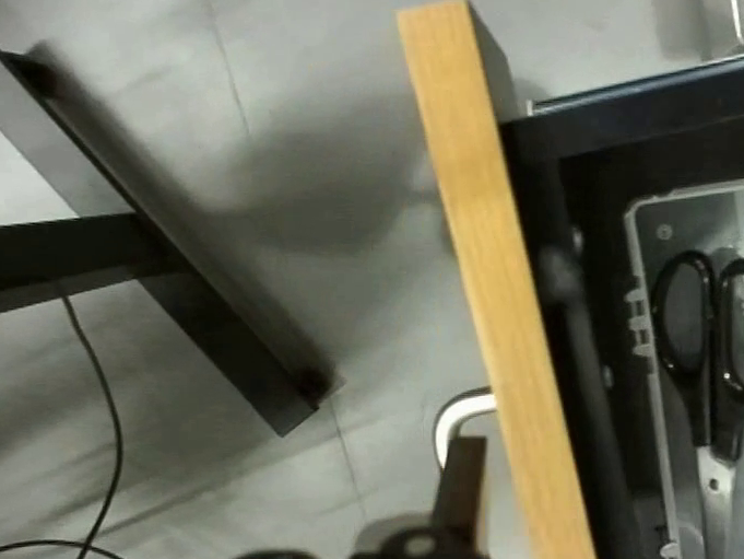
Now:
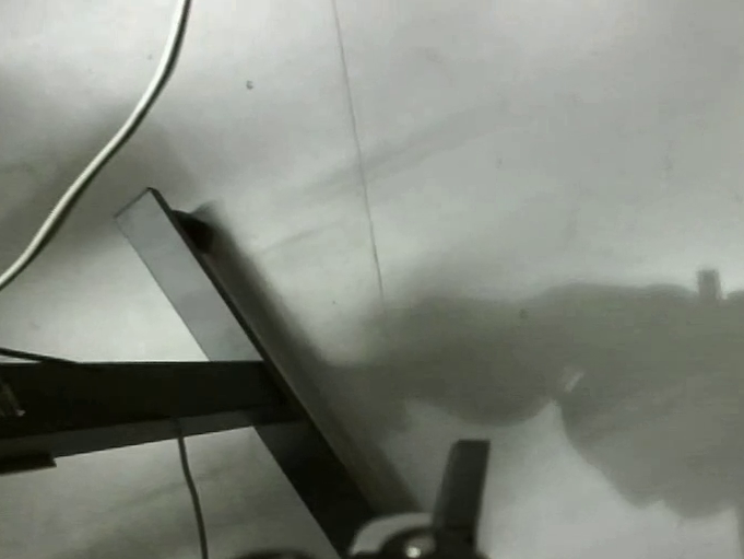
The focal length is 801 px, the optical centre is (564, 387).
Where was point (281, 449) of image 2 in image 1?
[168, 298]
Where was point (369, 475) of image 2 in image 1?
[262, 319]
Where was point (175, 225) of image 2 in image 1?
[10, 70]
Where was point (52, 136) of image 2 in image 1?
out of view
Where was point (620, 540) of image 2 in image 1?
hidden
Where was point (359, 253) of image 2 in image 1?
[219, 92]
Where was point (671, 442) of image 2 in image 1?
hidden
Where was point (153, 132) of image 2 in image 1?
out of view
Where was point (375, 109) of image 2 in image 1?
out of view
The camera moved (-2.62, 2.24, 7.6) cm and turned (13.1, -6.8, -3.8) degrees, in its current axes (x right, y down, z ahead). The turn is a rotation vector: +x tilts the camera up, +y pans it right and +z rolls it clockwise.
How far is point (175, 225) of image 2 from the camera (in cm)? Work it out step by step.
Same point in image 1: (10, 70)
Lens distortion: small
With the camera's turn undone = (10, 70) rotated by (-13.1, 6.8, 3.8) degrees = (182, 253)
Disparity in y = 253 - 225 = 28 px
Pixels from centre = 253 - 387 = -134 px
Depth = (focal length × move down - pixels from centre × move ahead) / disparity = (801 × 2.24 - (-134) × 7.6) / 28 = (1794.24 - (-1018.4)) / 28 = 2812.64 / 28 = 100.5 cm
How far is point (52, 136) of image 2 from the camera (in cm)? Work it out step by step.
Same point in image 1: out of view, so can't triangulate
Depth ≈ 113.5 cm
